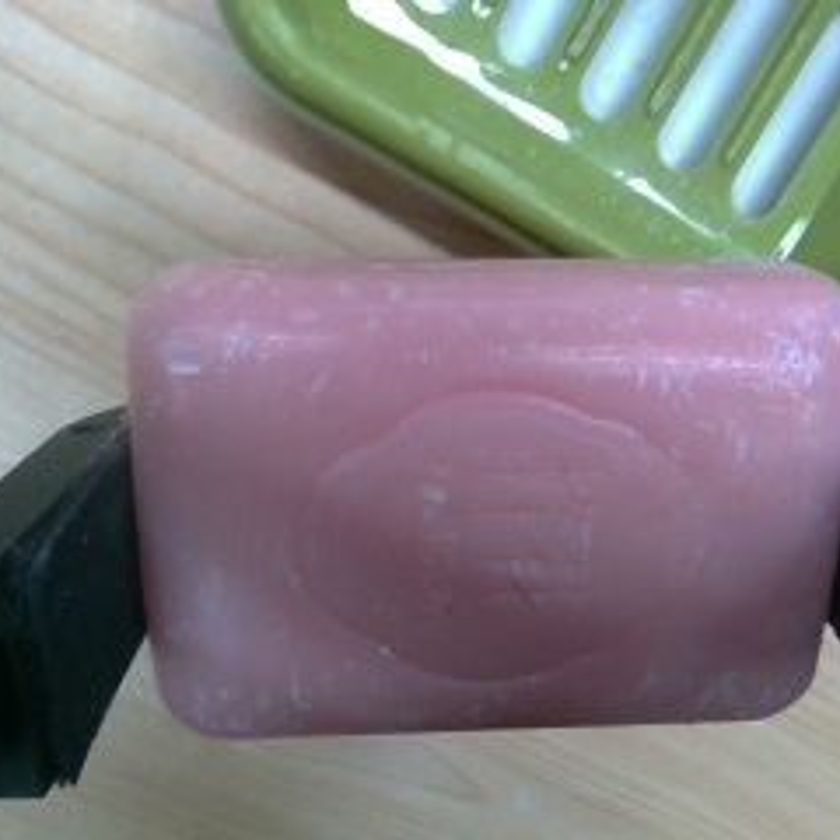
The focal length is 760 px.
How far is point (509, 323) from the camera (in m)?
0.065
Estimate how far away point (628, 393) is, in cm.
6.7
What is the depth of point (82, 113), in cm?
13.5
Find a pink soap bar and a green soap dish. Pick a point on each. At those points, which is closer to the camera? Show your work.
Pink soap bar: at (491, 463), depth ≈ 6.8 cm
Green soap dish: at (831, 134), depth ≈ 13.2 cm
Depths: 6.8 < 13.2
Closer to the camera: pink soap bar
